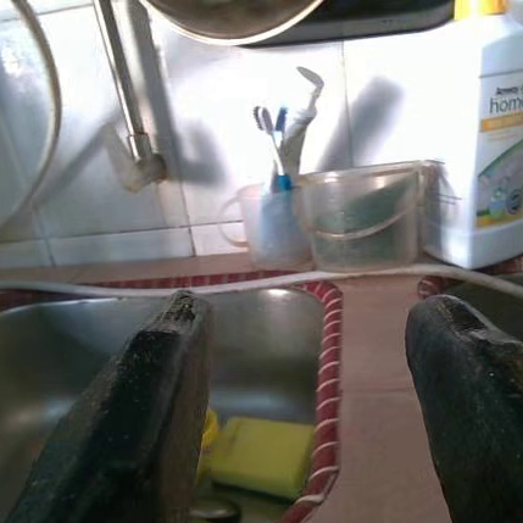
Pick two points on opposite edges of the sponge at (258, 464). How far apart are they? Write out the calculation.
True size: about 6.8 cm
Opposite edges: (253, 490), (267, 421)
Apparent size = sqrt((267 - 253)^2 + (490 - 421)^2) = 70 px
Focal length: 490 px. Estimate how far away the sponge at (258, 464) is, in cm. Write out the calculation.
Distance from the camera = focal length * true size / apparent size = 490 * 6.8 / 70 = 47.6 cm
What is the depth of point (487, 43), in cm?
36.7
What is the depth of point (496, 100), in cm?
38.5
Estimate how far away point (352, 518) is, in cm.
22.1
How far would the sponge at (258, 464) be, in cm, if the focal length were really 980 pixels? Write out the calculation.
Distance from the camera = focal length * true size / apparent size = 980 * 6.8 / 70 = 95.2 cm
